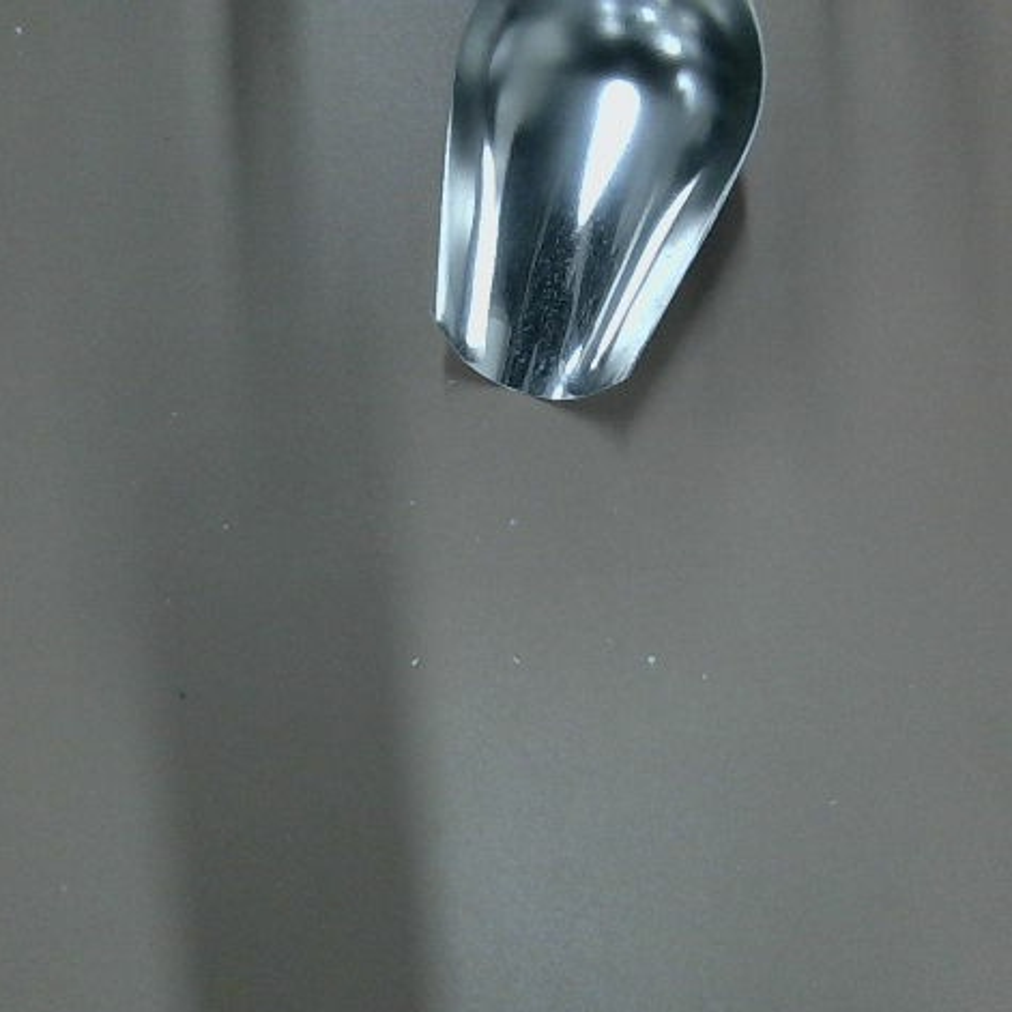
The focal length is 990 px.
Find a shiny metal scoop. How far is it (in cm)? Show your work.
Pixel: (604, 117)
Edge pixels: (446, 184), (720, 205)
Size in pixels = sqrt((720 - 446)**2 + (205 - 184)**2) = 275 px
Actual size ~ 8.9 cm
Depth = focal length * actual size / size in pixels = 990 * 8.9 / 275 = 32.0 cm
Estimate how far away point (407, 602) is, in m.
0.350
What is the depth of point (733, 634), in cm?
34.8
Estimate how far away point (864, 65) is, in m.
0.343
